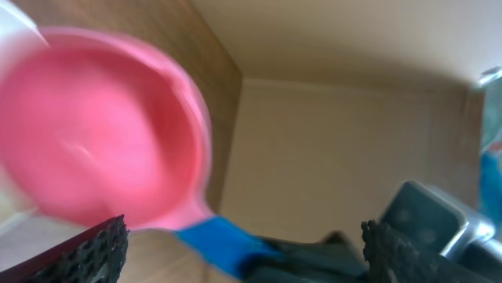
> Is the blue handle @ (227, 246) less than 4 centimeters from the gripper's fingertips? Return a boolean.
True
